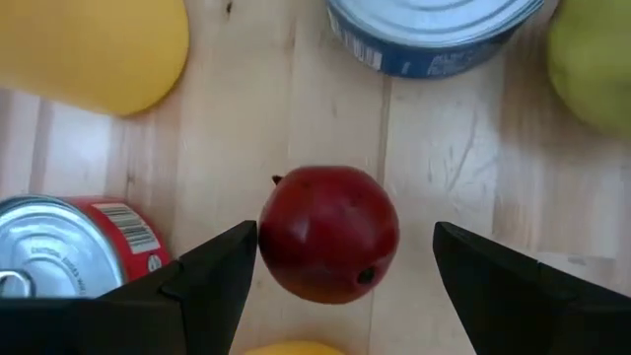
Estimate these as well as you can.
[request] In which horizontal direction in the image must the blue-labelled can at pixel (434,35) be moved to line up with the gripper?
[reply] Left
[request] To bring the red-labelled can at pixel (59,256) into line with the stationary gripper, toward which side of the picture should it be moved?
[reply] Right
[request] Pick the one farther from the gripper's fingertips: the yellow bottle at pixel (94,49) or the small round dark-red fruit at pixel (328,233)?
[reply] The yellow bottle
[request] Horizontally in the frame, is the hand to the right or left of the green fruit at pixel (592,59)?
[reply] Left
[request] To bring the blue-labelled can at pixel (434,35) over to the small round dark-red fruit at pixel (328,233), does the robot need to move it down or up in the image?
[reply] Down
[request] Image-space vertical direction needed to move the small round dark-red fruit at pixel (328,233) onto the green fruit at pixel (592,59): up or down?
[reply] Up
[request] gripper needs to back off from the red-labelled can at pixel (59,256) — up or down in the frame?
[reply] Up
